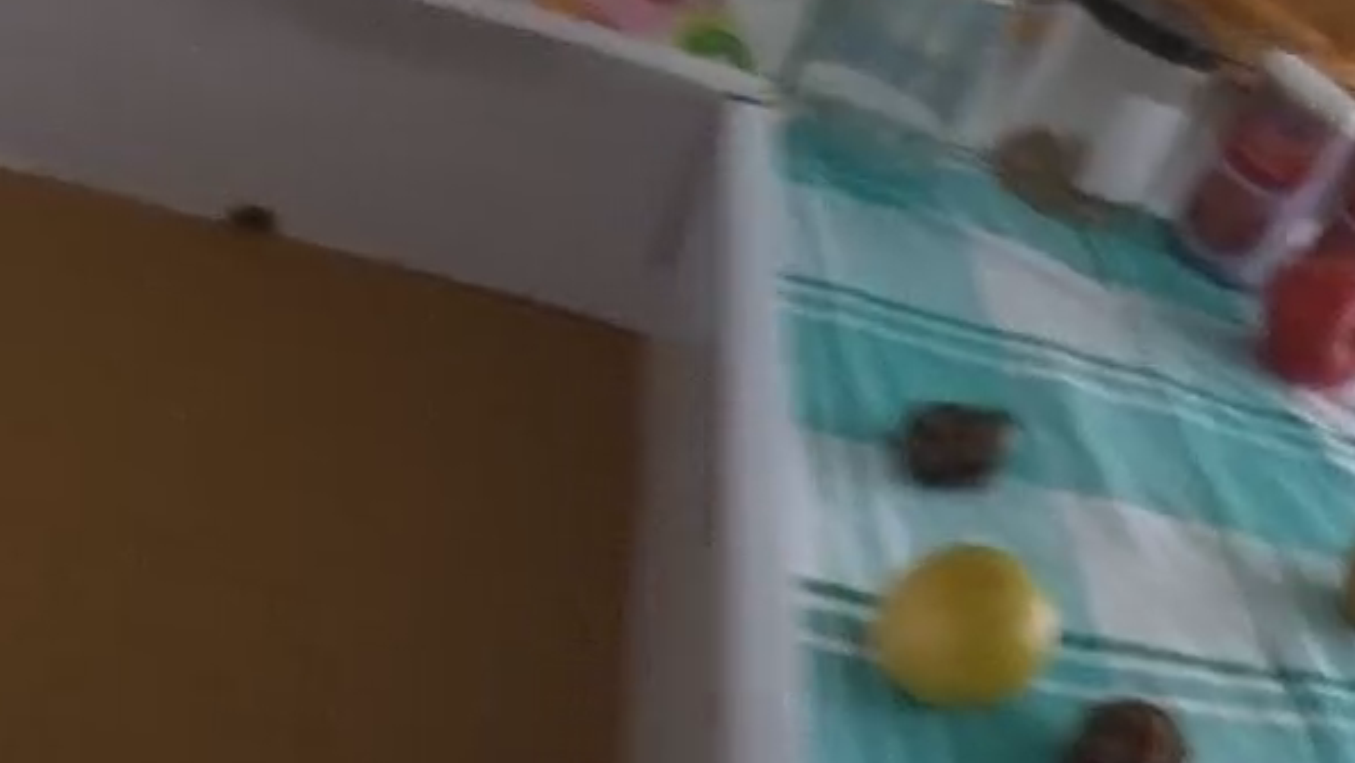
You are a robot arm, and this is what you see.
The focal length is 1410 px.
The breadth of the yellow-green fruit near [968, 629] is about 0.051 m.
The distance between the camera and the yellow-green fruit near [968, 629] comes out to 0.410 m.
